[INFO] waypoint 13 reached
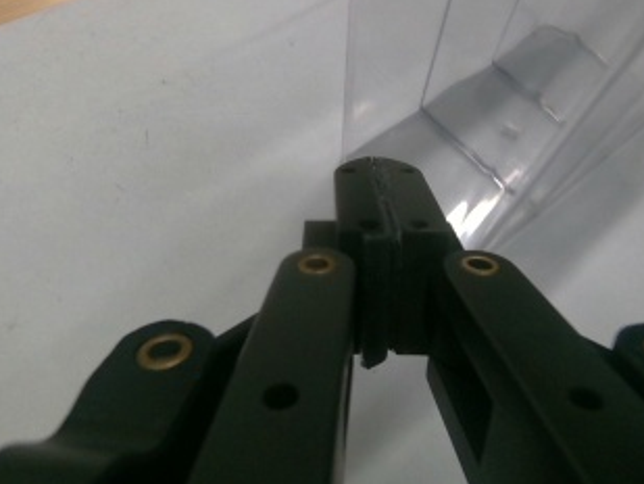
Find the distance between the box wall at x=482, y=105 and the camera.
17.2 centimetres
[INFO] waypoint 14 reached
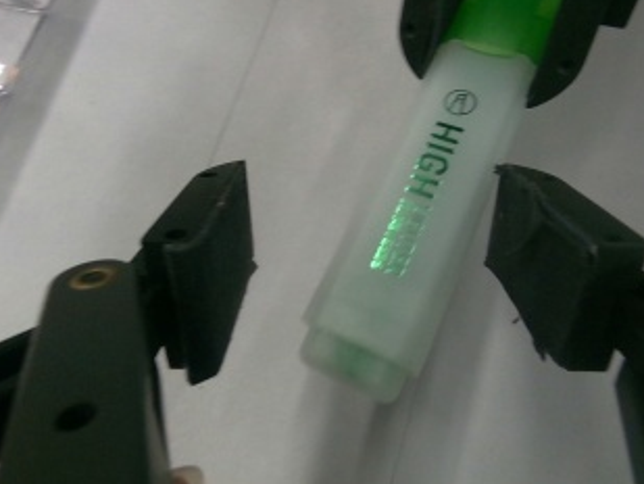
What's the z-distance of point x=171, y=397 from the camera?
14.9 centimetres
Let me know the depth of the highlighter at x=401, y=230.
9.0 centimetres
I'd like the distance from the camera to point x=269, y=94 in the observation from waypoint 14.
16.8 centimetres
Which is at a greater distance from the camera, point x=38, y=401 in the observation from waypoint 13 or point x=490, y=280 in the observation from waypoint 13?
point x=38, y=401 in the observation from waypoint 13
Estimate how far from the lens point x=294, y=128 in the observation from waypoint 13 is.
16.8 centimetres
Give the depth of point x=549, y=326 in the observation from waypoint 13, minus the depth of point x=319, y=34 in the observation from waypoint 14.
-10.5 centimetres
